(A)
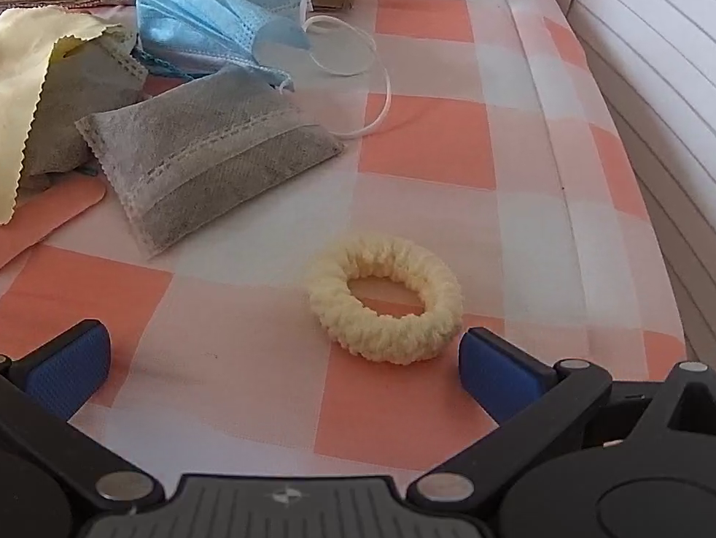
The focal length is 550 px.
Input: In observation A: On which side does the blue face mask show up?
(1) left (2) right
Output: (1)
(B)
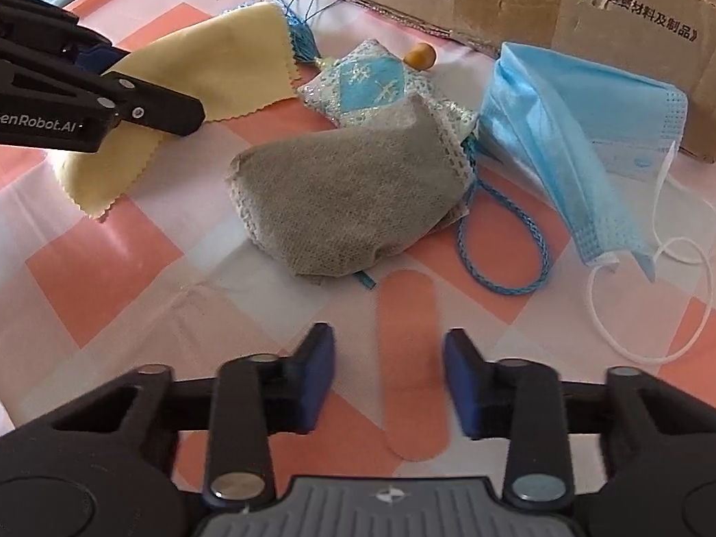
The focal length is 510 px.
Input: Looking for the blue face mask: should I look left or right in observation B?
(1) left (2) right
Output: (2)
